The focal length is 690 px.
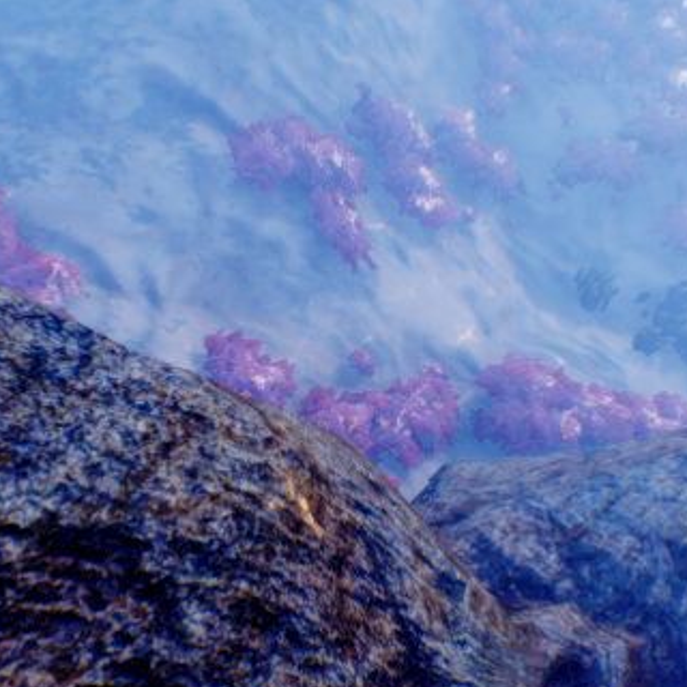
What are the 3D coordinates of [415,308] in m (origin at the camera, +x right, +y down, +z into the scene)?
(1.26, -0.59, 11.89)

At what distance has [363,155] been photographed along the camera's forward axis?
43.9 feet

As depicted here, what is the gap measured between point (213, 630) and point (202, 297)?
889 centimetres

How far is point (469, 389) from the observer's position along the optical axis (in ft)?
36.3

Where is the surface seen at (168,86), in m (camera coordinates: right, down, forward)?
(-3.03, -4.45, 12.25)

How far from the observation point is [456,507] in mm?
5180

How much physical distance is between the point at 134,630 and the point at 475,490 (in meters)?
4.33

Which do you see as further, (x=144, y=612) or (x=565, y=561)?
(x=565, y=561)

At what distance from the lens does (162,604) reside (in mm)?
1661

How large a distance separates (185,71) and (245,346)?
5.96 metres

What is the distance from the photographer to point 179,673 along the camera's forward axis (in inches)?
63.7

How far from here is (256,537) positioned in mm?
1935

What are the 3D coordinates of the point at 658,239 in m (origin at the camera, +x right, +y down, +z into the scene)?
(7.23, -2.36, 15.75)

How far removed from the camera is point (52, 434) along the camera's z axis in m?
1.68

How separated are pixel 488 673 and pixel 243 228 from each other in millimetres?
9325

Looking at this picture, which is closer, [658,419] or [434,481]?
[434,481]

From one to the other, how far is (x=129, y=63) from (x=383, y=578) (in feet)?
39.7

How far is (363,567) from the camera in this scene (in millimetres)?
2299

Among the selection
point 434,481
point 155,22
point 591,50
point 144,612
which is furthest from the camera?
point 591,50

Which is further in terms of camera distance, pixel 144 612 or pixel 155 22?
pixel 155 22

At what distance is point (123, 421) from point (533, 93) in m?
17.0

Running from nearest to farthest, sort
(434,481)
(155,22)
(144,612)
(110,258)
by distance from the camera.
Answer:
(144,612) → (434,481) → (110,258) → (155,22)

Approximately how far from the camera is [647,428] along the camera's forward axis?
10513 millimetres
